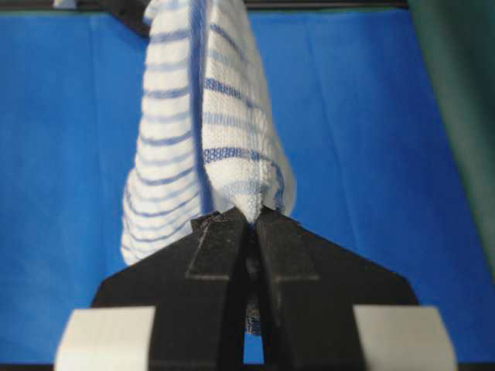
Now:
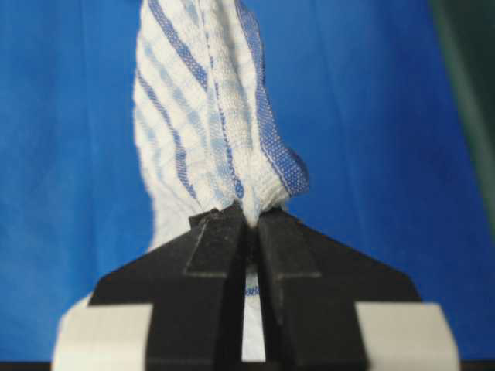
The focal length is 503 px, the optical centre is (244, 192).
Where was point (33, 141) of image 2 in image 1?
[51, 181]
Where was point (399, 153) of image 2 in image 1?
[397, 185]
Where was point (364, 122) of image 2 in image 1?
[363, 155]
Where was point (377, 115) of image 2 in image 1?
[375, 149]
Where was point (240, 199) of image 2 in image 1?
moved
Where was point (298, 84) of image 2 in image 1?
[299, 121]
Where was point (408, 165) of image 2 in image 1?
[406, 196]
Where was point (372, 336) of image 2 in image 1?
on the gripper
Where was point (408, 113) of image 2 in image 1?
[405, 146]
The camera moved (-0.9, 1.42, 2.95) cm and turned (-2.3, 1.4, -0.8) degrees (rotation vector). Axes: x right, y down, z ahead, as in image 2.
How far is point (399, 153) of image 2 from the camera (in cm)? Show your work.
In image 1: (397, 185)
Lens distortion: small
Without the rotation = (397, 185) rotated by (2.3, -1.4, 0.8) degrees = (384, 167)
Disparity in x = 384 − 399 = -15 px
Pixels from centre = 384 − 244 = 140 px
Depth = (focal length × move right − pixels from centre × move ahead) ÷ disparity = (503 × (-0.9) − 140 × 2.95) ÷ (-15) = (-452.7 − 413) ÷ (-15) = -865.7 ÷ (-15) = 57.7 cm
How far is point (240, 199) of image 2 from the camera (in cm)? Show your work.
In image 1: it moved, so can't triangulate
Estimated depth ≈ 13.5 cm
